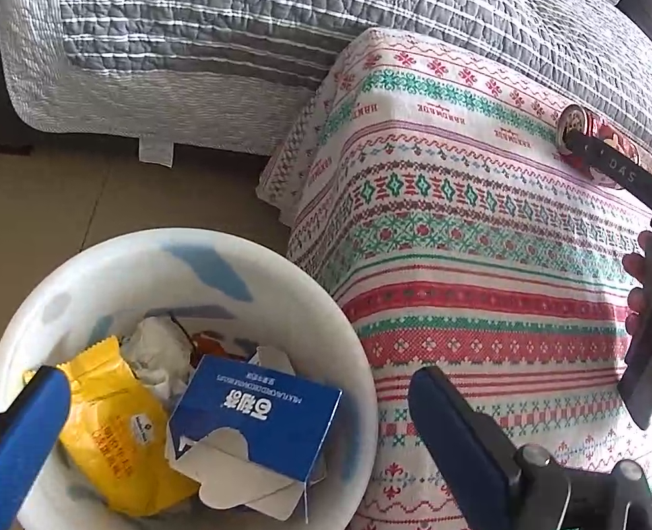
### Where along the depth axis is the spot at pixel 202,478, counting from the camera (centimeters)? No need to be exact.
About 19cm.

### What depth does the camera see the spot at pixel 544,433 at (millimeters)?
About 197mm.

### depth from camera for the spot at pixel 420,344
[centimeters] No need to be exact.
About 20cm.

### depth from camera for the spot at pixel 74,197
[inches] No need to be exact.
About 19in.

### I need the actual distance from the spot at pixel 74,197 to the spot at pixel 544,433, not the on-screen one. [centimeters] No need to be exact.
About 60cm.

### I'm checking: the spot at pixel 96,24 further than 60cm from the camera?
No.

